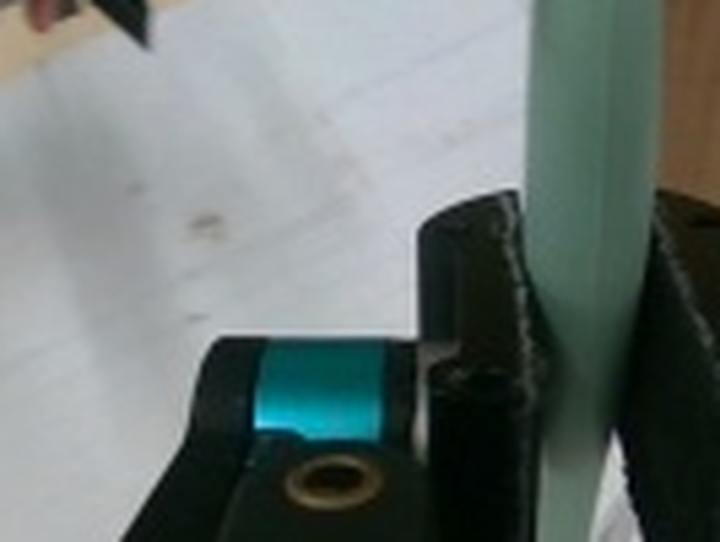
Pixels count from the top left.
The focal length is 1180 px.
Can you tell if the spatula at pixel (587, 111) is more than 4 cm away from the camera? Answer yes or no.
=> Yes
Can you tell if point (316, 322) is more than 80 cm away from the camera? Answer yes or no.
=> No
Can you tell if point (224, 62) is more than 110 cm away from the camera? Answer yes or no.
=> No
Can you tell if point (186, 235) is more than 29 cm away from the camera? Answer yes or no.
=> Yes
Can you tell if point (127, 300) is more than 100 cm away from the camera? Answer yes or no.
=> No
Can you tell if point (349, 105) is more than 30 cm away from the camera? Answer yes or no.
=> Yes
